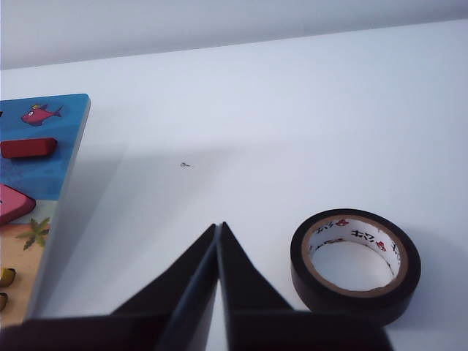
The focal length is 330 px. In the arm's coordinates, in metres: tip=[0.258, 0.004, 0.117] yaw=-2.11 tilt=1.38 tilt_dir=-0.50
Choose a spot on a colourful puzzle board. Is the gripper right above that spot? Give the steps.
Colourful puzzle board: pixel (57, 117)
Spot straight below the gripper: (232, 314)
Gap right in the image ~ -0.126 m
Gap up in the image ~ 0.125 m
Image right, in the arm's axes = (cos(yaw), sin(yaw)) = (cos(-2.11), sin(-2.11)) = (-0.513, -0.858)
Image up, in the arm's axes = (-sin(yaw), cos(yaw)) = (0.858, -0.513)
Move = gap right * image right + gap up * image up = -0.126 * (-0.513, -0.858) + 0.125 * (0.858, -0.513) = (0.172, 0.044) m
Target = tip + move = (0.258, 0.004) + (0.172, 0.044) = (0.430, 0.048) m
Distance to move = sqrt(0.172**2 + 0.044**2) = 0.178 m
Lined up (within 0.02 m)? 0.178 >= 0.02, so no
